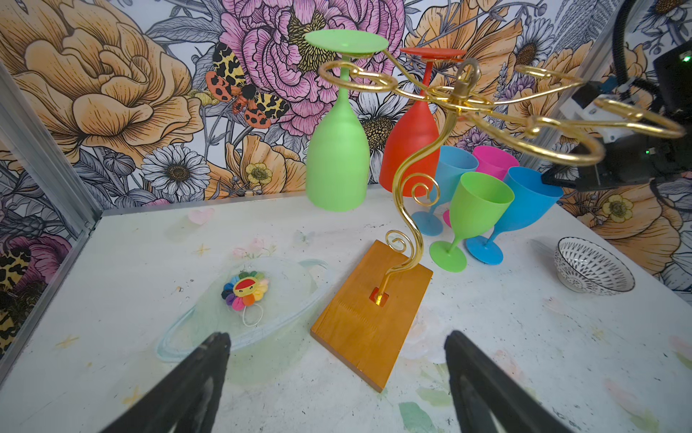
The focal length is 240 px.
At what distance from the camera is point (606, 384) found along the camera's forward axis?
356 mm

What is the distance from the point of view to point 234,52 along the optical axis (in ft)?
1.41

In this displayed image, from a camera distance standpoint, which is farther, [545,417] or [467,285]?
[467,285]

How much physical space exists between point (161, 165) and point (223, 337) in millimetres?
551

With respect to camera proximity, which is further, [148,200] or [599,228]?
[599,228]

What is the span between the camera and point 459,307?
1.387 ft

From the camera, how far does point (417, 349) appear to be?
368 mm

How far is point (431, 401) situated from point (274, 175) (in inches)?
19.82

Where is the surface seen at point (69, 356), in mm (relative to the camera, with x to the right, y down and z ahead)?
(-354, 184, 323)

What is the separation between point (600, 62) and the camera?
0.61 m

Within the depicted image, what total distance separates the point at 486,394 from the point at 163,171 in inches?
24.73

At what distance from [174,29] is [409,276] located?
547 millimetres

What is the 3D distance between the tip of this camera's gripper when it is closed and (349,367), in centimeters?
28.8

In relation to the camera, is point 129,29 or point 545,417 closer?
point 545,417

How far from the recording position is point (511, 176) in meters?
0.44

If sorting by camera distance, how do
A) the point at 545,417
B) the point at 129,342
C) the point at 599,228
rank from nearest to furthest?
the point at 545,417
the point at 129,342
the point at 599,228

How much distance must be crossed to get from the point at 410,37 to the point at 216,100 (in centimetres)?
39.9

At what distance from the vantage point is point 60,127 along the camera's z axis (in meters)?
0.43

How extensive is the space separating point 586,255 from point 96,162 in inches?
38.80

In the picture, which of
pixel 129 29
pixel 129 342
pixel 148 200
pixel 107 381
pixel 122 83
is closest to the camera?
pixel 107 381

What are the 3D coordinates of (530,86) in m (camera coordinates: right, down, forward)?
(0.504, -0.296, 0.634)

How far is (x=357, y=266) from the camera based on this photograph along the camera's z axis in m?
0.44

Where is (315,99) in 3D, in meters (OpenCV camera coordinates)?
(-0.047, -0.215, 0.512)

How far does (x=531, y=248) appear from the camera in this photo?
54.0 cm

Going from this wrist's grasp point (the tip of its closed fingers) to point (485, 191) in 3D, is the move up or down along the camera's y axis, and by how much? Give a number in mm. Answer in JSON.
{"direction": "up", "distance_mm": 80}

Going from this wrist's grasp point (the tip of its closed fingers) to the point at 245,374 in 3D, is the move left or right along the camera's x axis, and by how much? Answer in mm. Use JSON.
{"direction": "left", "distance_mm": 121}

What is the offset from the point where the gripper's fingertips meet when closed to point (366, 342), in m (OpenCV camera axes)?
(0.043, 0.128, 0.254)
